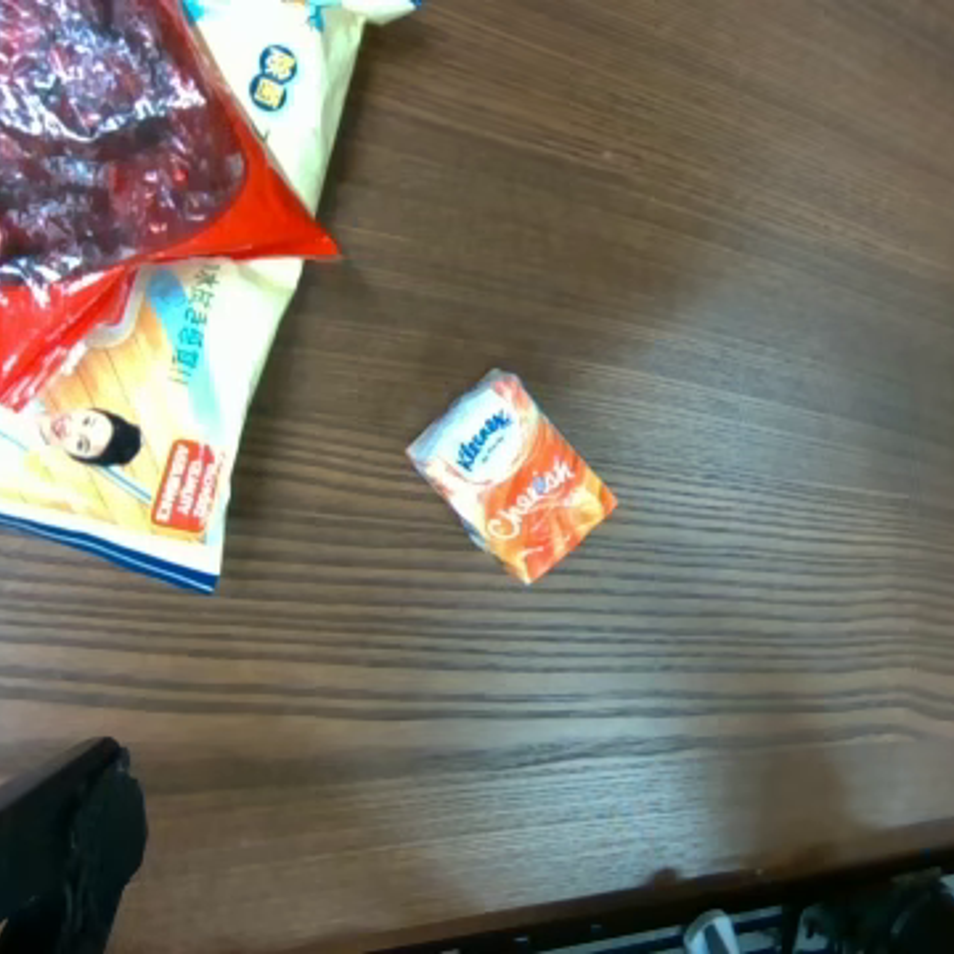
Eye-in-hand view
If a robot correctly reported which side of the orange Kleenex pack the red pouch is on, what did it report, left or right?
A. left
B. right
A. left
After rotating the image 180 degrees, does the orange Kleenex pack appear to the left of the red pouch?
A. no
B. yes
B. yes
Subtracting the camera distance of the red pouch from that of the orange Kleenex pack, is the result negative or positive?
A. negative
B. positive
B. positive
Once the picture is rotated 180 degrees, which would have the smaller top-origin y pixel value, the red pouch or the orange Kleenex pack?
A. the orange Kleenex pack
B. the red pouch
A. the orange Kleenex pack
